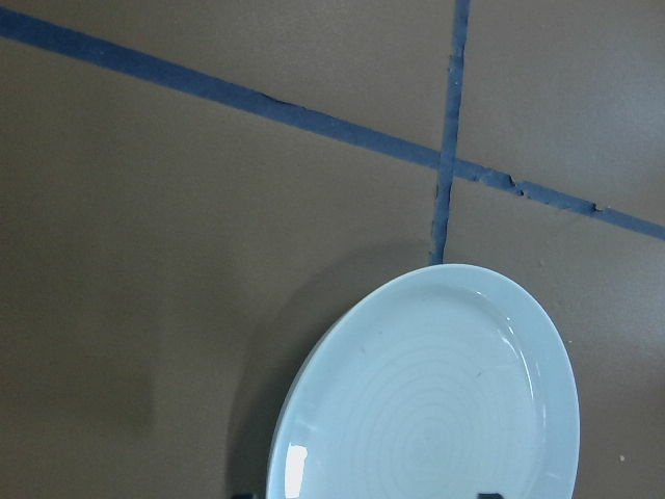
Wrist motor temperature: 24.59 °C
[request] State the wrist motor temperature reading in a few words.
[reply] 24.59 °C
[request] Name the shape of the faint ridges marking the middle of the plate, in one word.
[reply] Circles
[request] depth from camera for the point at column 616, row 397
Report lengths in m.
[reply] Around 0.327 m
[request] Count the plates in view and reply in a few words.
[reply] One plate
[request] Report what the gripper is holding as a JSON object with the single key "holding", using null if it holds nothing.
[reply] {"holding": null}
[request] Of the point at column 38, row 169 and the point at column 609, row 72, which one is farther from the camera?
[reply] The point at column 609, row 72
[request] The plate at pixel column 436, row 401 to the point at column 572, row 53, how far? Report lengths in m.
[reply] Around 0.234 m
